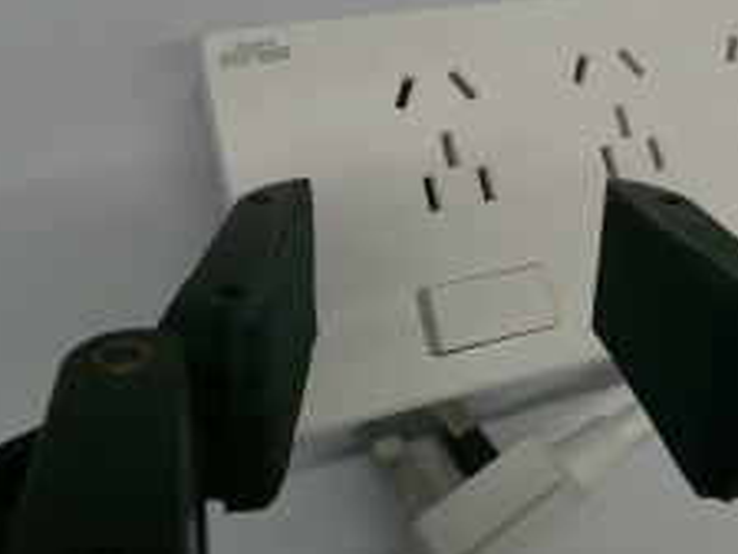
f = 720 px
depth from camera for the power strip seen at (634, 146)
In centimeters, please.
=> 16.3 cm
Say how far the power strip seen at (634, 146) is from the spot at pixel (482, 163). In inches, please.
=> 1.5 in
